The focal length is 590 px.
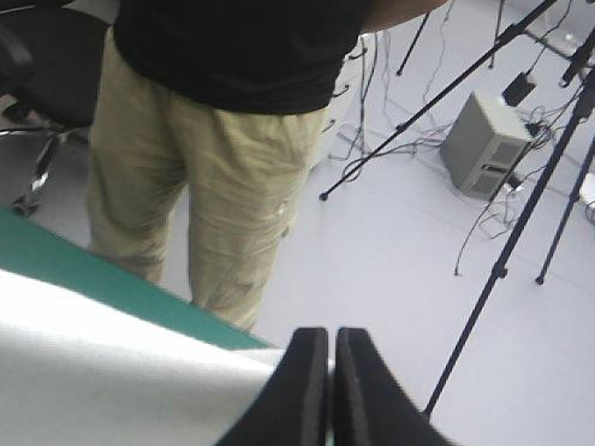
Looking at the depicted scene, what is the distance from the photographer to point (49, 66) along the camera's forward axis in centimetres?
156.5

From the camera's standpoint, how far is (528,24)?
61.17 inches

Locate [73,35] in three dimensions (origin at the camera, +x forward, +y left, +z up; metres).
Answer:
(1.713, 0.630, 0.530)

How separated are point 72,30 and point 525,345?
166.8 centimetres

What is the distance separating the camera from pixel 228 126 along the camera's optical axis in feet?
2.673

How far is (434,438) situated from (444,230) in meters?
2.239

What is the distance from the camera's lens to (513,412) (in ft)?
5.444

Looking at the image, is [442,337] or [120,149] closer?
[120,149]

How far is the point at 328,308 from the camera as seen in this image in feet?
5.825

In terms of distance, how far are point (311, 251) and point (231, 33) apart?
4.155 ft

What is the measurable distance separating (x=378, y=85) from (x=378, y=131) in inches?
17.14

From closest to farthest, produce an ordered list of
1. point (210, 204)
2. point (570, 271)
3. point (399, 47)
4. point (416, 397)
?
point (210, 204) < point (416, 397) < point (570, 271) < point (399, 47)

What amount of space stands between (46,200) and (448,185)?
1554 mm

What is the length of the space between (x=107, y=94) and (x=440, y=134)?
214.5 centimetres

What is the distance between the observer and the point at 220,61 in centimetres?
75.7

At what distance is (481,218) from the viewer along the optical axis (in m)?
2.368

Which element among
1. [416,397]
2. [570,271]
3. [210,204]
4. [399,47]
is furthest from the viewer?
[399,47]

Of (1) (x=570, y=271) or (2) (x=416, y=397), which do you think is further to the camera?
(1) (x=570, y=271)

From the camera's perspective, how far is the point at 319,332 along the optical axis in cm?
11.5

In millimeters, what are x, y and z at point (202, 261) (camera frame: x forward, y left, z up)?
(1027, 162, -66)

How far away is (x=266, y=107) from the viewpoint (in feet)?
2.604

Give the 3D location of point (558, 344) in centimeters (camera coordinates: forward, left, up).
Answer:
(192.8, -85.4, -39.8)
